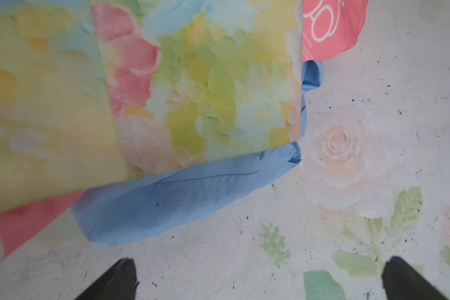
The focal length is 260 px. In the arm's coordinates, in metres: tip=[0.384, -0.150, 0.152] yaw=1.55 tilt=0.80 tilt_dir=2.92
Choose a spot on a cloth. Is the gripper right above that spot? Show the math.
Cloth: pixel (128, 212)
Spot straight below the gripper: (226, 243)
Error right in the picture ≈ -0.065 m
Error up in the picture ≈ 0.023 m
Picture right, in the arm's axes = (cos(yaw), sin(yaw)) = (cos(1.55), sin(1.55)) = (0.021, 1.000)
Picture up, in the arm's axes = (-sin(yaw), cos(yaw)) = (-1.000, 0.021)
Move = error right · picture right + error up · picture up = -0.065 · (0.021, 1.000) + 0.023 · (-1.000, 0.021) = (-0.024, -0.065) m
New position = tip + move = (0.384, -0.150) + (-0.024, -0.065) = (0.360, -0.215) m
Distance to move = √((-0.024)² + (-0.065)²) = 0.069 m
Lined up (within 0.02 m)? 0.069 ≥ 0.02, so no
